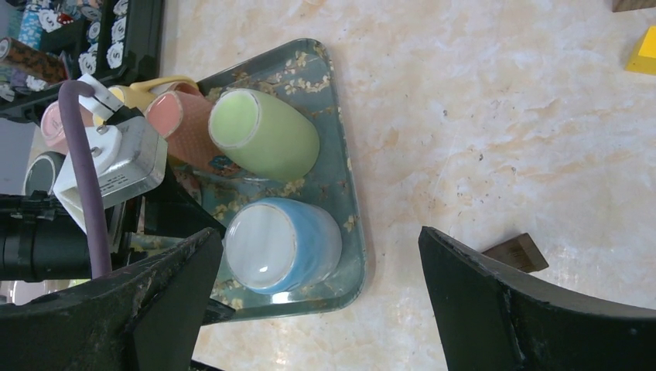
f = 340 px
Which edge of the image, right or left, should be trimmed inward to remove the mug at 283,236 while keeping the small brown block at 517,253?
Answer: Left.
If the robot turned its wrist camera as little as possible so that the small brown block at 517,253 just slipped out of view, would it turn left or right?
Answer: Left.
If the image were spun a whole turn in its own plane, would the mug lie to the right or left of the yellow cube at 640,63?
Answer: Left.
